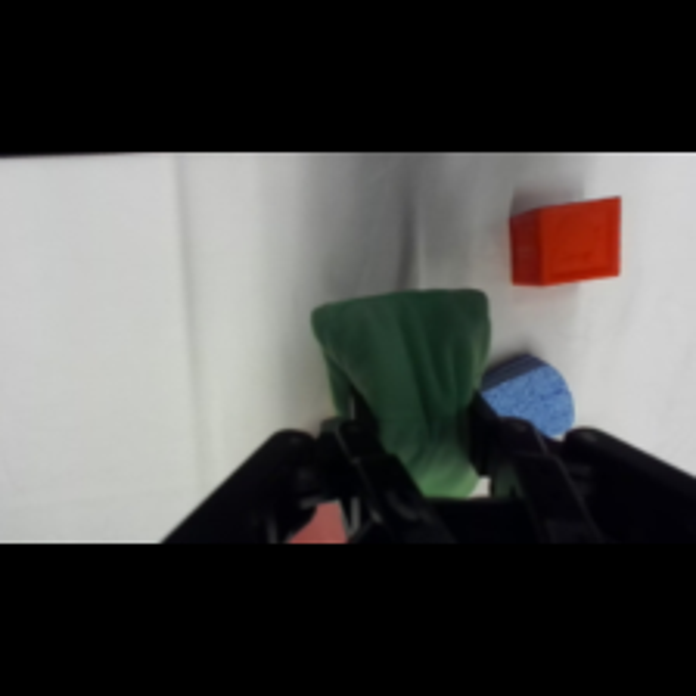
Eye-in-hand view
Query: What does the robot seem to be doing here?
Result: The gripper seems to be picking up or moving a soft green item.
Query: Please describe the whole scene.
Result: A dark gripper reaches in over a white surface and is at a green, cloth-like item. A bright red block and a speckled blue piece with a rounded edge lie to the right. Part of a pinkish-red object shows at the bottom, behind the gripper.
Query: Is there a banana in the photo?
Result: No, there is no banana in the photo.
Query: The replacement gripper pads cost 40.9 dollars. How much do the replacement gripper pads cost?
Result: 40.9 dollars
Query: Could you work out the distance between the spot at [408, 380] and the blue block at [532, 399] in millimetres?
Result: 200
